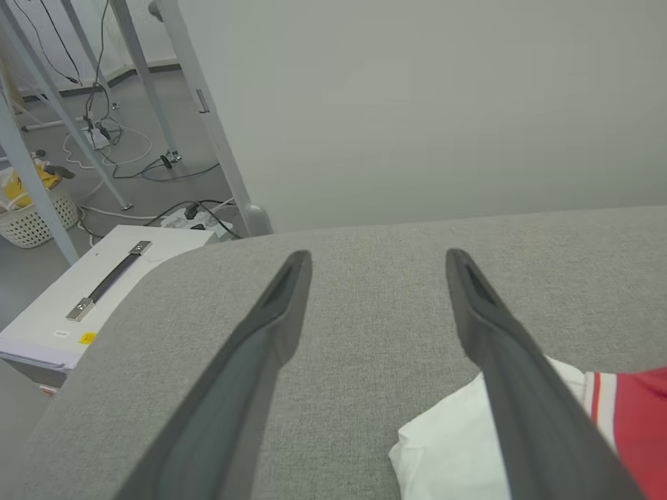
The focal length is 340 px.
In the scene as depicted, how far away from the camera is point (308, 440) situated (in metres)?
0.214

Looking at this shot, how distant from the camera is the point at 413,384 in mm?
226

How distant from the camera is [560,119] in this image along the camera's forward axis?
18.37 inches

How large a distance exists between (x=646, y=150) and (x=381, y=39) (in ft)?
1.485

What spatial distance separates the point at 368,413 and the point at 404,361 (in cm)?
4.3

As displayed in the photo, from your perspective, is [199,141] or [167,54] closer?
[199,141]

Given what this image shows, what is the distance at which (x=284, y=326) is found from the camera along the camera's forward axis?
3.19 inches

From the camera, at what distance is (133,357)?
29.8cm

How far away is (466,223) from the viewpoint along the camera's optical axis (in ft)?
1.176

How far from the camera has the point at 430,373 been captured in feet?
0.753

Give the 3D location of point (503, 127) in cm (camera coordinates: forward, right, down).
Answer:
(48.8, 25.9, -18.8)

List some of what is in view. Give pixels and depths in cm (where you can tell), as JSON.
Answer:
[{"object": "white case", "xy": [94, 298], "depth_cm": 64.5}, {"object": "white basket", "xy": [32, 214]}]

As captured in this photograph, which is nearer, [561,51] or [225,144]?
[561,51]

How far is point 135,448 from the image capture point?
0.237 meters

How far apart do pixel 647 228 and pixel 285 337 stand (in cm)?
39.6

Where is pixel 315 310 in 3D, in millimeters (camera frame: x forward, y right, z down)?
(290, -15, 51)

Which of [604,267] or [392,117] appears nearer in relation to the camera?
[604,267]
